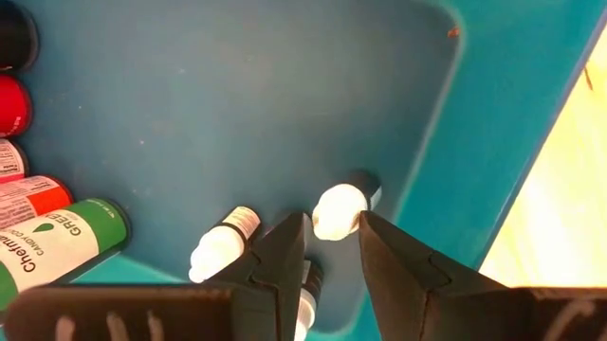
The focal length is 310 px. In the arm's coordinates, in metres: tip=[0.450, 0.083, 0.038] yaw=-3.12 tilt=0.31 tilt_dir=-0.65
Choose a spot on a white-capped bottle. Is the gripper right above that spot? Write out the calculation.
White-capped bottle: at (222, 244)
Spot straight below the gripper: (333, 226)
Error right in the picture ~ -0.045 m
Error up in the picture ~ -0.011 m
Picture right, in the arm's axes = (cos(yaw), sin(yaw)) = (cos(-3.12), sin(-3.12)) = (-1.000, -0.022)
Picture up, in the arm's axes = (-sin(yaw), cos(yaw)) = (0.022, -1.000)
Move = error right * picture right + error up * picture up = -0.045 * (-1.000, -0.022) + (-0.011) * (0.022, -1.000) = (0.045, 0.012) m
Goal = tip + move = (0.450, 0.083) + (0.045, 0.012) = (0.495, 0.095) m
Distance to move = sqrt(0.045**2 + 0.012**2) = 0.047 m
Lined up (within 0.02 m)? 0.047 >= 0.02, so no
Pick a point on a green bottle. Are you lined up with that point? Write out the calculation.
Green bottle: at (53, 245)
Spot straight below the gripper: (333, 226)
Error right in the picture ~ -0.118 m
Error up in the picture ~ -0.014 m
Picture right, in the arm's axes = (cos(yaw), sin(yaw)) = (cos(-3.12), sin(-3.12)) = (-1.000, -0.022)
Picture up, in the arm's axes = (-sin(yaw), cos(yaw)) = (0.022, -1.000)
Move = error right * picture right + error up * picture up = -0.118 * (-1.000, -0.022) + (-0.014) * (0.022, -1.000) = (0.118, 0.017) m
Goal = tip + move = (0.450, 0.083) + (0.118, 0.017) = (0.568, 0.100) m
Distance to move = sqrt(0.118**2 + 0.017**2) = 0.119 m
Lined up (within 0.02 m)? 0.119 >= 0.02, so no
